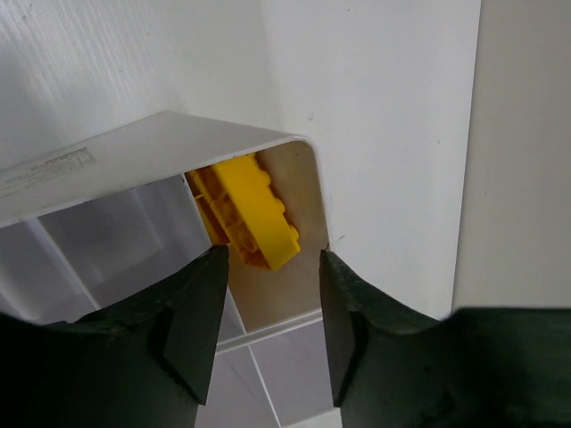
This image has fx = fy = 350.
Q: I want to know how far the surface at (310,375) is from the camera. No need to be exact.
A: 22 centimetres or so.
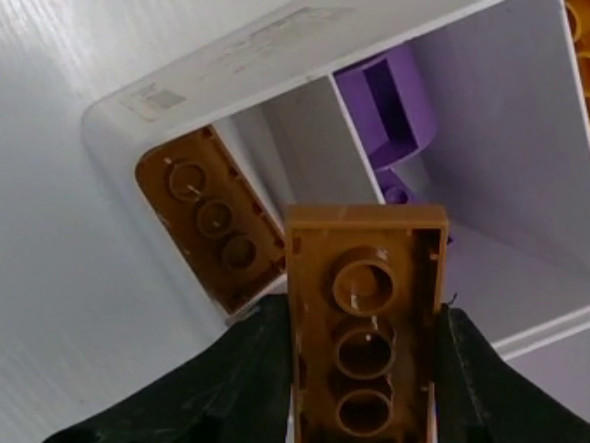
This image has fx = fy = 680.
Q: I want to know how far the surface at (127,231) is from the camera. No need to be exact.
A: 24 centimetres or so.
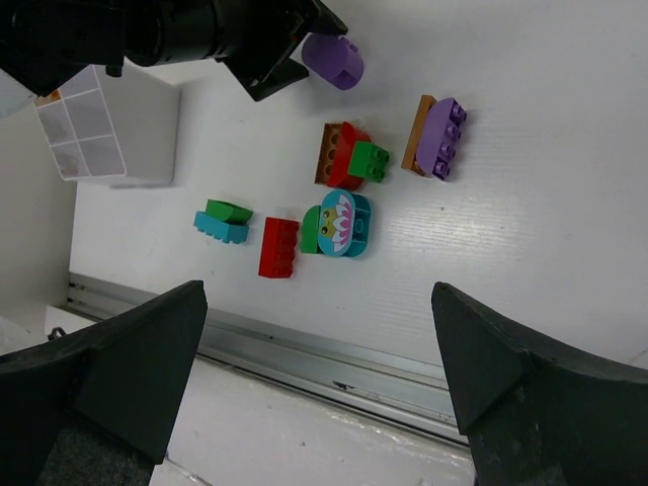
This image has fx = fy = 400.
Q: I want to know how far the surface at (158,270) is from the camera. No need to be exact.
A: 58 centimetres or so.
